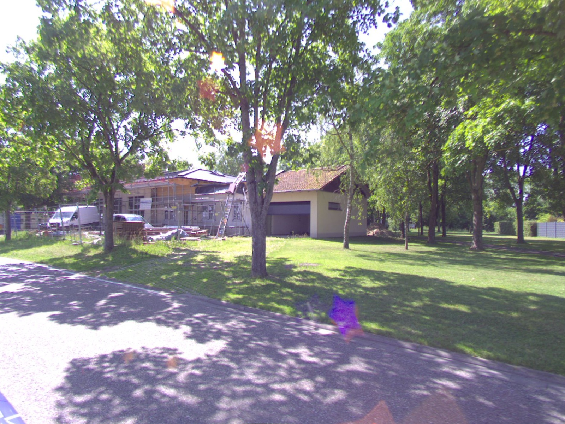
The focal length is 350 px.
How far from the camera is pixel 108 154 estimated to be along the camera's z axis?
48.9ft

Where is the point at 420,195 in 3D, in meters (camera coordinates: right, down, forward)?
(7.39, -0.85, 19.36)

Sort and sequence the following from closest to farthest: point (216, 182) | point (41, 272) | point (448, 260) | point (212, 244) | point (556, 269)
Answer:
1. point (41, 272)
2. point (556, 269)
3. point (448, 260)
4. point (212, 244)
5. point (216, 182)

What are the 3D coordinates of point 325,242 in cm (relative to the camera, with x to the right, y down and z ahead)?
(233, 163, 1948)

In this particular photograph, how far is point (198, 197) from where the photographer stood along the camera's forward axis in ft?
94.5

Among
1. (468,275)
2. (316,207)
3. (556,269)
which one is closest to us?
(468,275)

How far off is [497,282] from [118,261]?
11.2m

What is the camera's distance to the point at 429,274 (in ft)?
30.6

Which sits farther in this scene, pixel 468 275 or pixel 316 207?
pixel 316 207

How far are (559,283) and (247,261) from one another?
825 centimetres

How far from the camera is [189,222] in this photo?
96.7 feet

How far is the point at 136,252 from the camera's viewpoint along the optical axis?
13.3 m

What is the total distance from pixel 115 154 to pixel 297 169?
23.2 feet

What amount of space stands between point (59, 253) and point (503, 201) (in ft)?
115

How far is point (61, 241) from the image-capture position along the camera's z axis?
57.3 ft

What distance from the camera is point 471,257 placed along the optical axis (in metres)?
14.4

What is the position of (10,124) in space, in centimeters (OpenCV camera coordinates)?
(-973, -306, 1208)

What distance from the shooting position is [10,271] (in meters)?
9.93

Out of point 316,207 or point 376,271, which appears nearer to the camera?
point 376,271

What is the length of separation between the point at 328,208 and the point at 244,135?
1795 centimetres

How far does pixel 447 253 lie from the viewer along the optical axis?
15.6 metres

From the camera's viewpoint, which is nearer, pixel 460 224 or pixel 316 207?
pixel 316 207

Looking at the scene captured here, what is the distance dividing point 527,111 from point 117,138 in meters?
13.3
